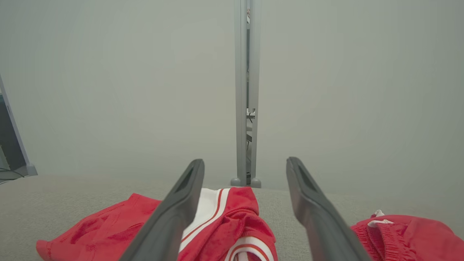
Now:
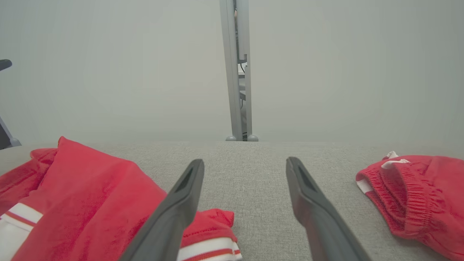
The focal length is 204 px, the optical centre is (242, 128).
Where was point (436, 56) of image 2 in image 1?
[424, 118]
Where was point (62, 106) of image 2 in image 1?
[81, 136]
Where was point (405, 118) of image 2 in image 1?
[398, 172]
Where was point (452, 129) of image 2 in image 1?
[443, 184]
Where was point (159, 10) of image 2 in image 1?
[182, 63]
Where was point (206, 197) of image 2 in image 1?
hidden
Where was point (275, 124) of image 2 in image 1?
[277, 168]
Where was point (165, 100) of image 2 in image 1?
[177, 139]
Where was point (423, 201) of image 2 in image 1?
[397, 260]
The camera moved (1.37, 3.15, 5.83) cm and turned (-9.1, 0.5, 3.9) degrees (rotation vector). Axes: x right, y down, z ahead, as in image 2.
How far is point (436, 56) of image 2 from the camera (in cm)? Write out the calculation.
In image 1: (424, 118)
Lens distortion: too large to triangulate
Estimated depth: about 51.1 cm
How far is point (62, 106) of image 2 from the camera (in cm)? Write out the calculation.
In image 1: (81, 136)
Lens distortion: too large to triangulate
Estimated depth: about 71.3 cm
